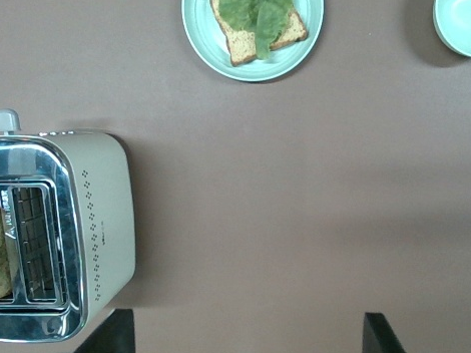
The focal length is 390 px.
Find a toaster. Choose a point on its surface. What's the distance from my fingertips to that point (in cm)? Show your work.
Where the fingertips would meet: at (249, 333), depth ~ 16.4 cm
Toaster: at (57, 185), depth ~ 43.6 cm
Forward = object depth - fingertip depth = 43.6 - 16.4 = 27.2 cm
Right of the fingertips ~ -23.4 cm
Down from the fingertips ~ -6.4 cm
Straight-line distance = sqrt(forward**2 + right**2 + down**2) = sqrt(27.2**2 + (-23.4)**2 + (-6.4)**2) = 36.4 cm
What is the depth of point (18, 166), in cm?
43.4
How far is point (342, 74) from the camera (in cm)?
57.5
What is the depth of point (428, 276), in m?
0.622
